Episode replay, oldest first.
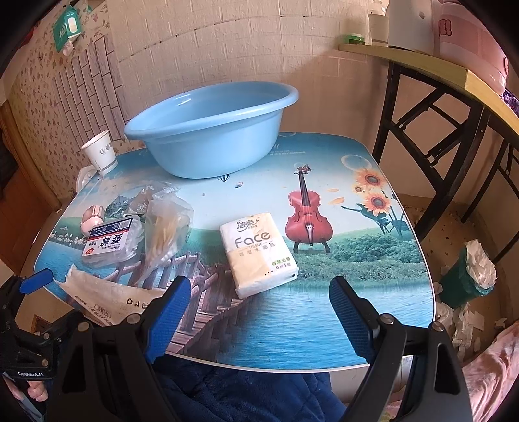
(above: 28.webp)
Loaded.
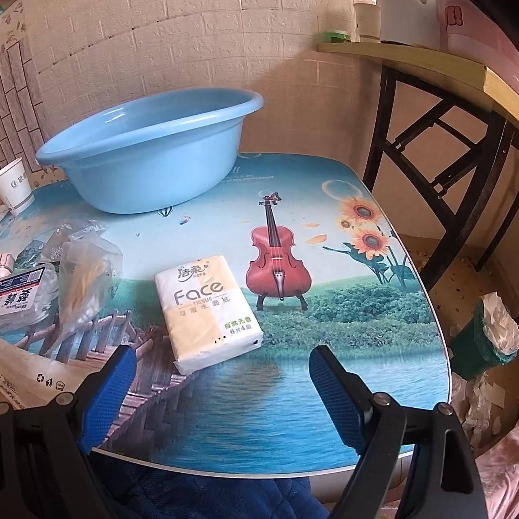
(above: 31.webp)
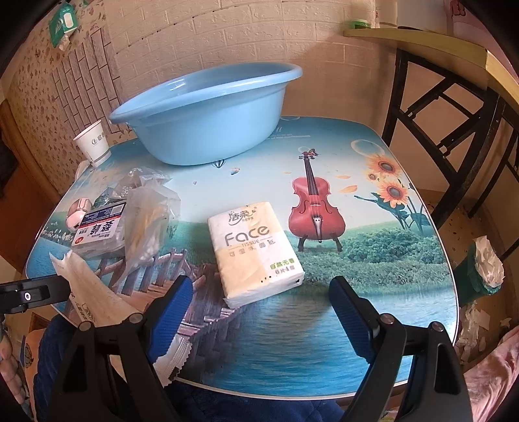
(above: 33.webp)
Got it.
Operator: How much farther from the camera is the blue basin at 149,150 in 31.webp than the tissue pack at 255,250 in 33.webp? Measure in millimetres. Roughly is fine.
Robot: 46 mm
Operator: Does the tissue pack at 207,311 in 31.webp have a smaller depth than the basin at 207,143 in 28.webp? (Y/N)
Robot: Y
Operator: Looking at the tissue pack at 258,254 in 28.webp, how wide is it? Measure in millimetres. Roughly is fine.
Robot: ~46 mm
